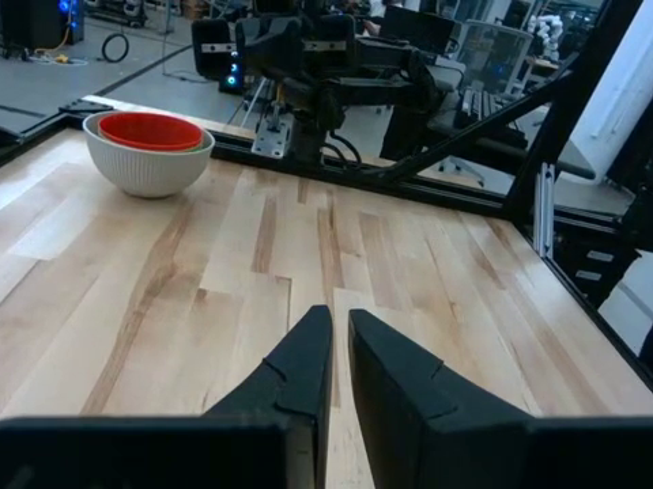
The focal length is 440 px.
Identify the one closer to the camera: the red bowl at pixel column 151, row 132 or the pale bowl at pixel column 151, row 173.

pale bowl

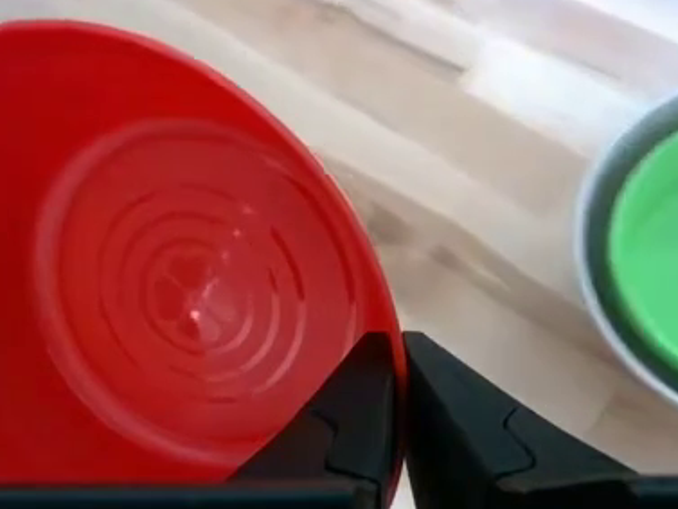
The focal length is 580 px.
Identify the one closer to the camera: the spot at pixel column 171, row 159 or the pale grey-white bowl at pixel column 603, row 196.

spot at pixel column 171, row 159

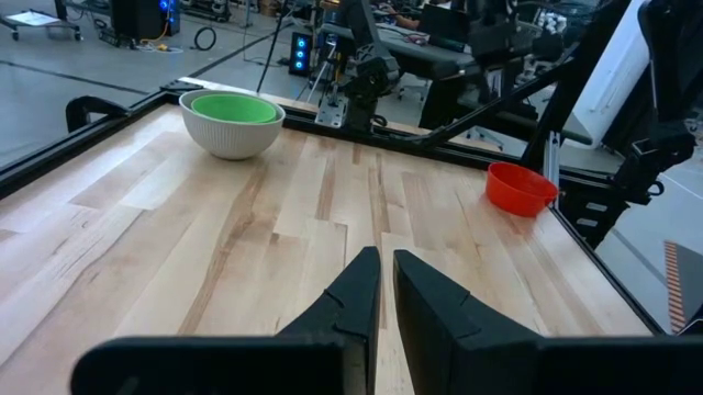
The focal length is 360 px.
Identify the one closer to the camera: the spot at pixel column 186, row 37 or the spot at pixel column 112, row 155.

spot at pixel column 112, row 155

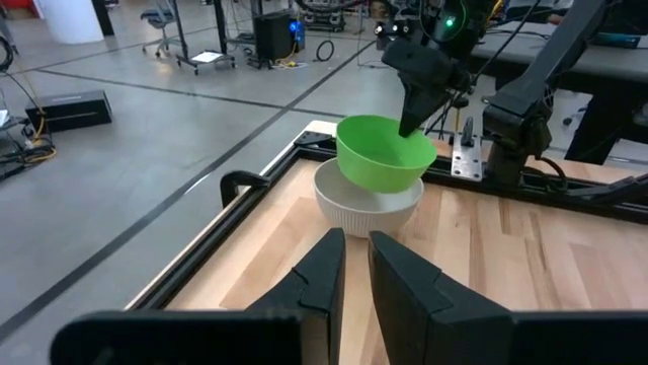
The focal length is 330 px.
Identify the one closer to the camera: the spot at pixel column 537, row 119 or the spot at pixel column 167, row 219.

spot at pixel column 537, row 119

